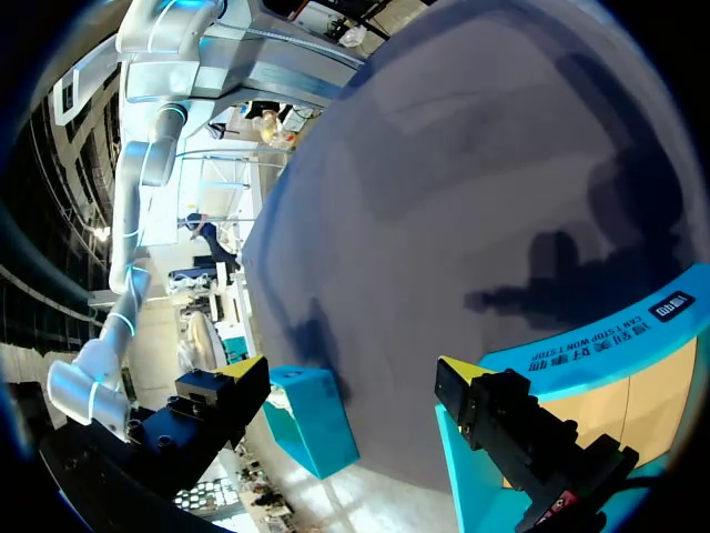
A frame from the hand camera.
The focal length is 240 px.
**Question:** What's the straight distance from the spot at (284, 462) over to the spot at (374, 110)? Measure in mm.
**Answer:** 5946 mm

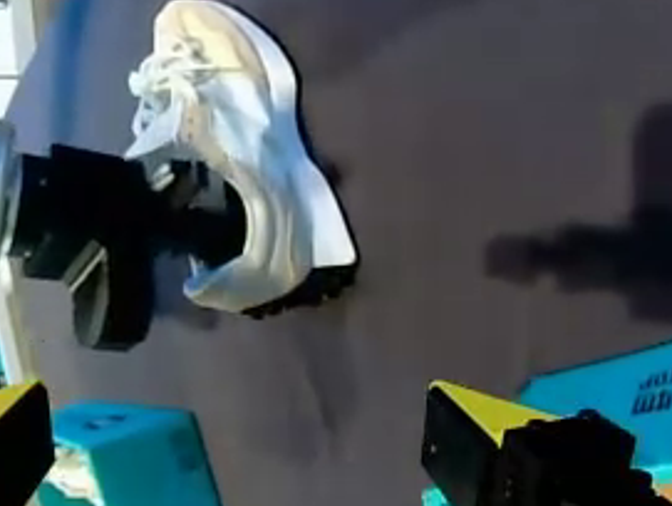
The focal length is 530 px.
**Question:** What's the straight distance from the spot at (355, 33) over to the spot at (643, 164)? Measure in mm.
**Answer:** 223 mm

